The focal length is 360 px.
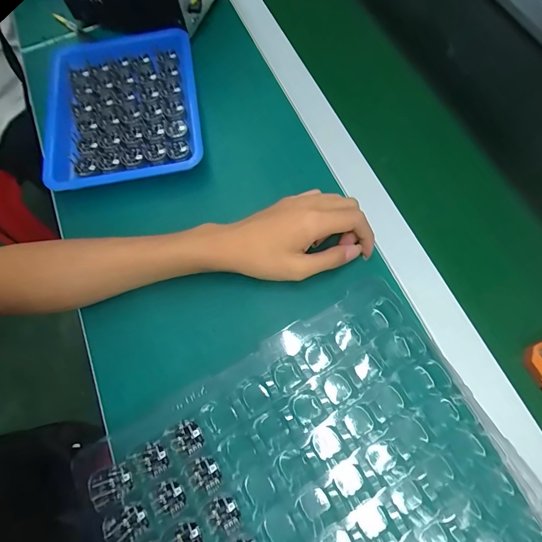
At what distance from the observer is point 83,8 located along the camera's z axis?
460mm

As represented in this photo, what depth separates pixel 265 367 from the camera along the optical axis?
29.5 cm

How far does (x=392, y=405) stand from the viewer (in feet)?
0.999

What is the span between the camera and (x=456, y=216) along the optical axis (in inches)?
15.89

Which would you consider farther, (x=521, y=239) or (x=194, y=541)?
(x=521, y=239)

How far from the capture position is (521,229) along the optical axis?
40.0 cm

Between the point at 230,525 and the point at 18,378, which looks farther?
the point at 18,378

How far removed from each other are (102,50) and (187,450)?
0.461 metres

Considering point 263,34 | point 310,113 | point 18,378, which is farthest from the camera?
point 18,378

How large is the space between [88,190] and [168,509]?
1.053 feet

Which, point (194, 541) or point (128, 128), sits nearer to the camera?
point (194, 541)

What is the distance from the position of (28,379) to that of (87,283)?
0.981 metres

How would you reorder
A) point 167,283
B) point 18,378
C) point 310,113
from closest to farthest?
1. point 167,283
2. point 310,113
3. point 18,378

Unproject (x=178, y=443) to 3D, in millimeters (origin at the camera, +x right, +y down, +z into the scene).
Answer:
(-77, 144, 297)

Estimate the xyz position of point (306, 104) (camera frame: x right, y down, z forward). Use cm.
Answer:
(8.5, -39.9, 85.1)

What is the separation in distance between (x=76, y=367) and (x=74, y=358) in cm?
3.0

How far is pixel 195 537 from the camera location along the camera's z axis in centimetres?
27.2

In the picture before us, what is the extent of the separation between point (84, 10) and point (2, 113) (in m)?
0.267

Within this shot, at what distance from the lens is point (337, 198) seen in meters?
0.333

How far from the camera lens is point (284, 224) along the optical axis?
31.4cm

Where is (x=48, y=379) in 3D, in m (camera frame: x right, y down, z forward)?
(-0.676, 0.328, 1.082)

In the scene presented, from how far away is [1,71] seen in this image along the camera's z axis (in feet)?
1.758

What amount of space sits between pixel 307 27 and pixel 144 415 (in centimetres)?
72.9
